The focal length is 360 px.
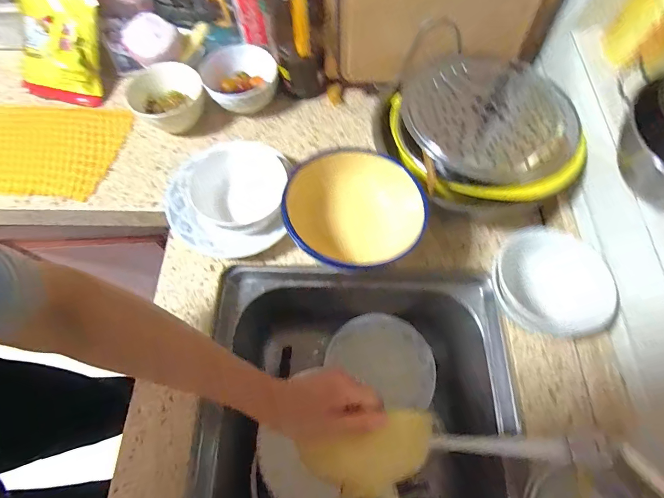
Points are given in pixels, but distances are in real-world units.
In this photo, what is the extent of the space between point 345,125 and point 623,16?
0.412 meters

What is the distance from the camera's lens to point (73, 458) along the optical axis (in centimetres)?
71.7

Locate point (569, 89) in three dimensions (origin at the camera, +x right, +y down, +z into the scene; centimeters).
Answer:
(38.3, -25.7, 57.7)

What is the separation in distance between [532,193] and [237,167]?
1.410 ft

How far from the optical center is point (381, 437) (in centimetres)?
35.6

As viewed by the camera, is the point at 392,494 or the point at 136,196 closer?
the point at 392,494

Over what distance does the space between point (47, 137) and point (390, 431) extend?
29.53 inches

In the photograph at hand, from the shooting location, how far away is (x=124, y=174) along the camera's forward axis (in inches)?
24.19

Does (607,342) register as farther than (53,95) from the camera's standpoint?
No

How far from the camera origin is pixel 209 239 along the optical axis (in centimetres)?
52.7

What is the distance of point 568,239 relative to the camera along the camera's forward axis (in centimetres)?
46.6

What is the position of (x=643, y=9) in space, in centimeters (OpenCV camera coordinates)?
(38.5, -29.7, 44.3)

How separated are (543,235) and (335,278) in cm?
29.5

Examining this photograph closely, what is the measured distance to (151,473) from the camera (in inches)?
16.81

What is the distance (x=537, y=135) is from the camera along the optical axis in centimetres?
49.4

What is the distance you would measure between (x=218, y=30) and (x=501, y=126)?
55.5cm

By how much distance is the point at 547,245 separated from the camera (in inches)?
18.47

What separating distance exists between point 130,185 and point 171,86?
0.658 ft

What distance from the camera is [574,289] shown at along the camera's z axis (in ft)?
1.459

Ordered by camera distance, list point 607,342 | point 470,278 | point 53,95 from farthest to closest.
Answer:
1. point 53,95
2. point 470,278
3. point 607,342

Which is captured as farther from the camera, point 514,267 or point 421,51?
point 421,51

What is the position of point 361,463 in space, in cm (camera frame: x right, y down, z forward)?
(3.0, 21.8, 36.4)

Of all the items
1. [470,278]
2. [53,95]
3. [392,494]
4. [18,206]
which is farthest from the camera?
[53,95]
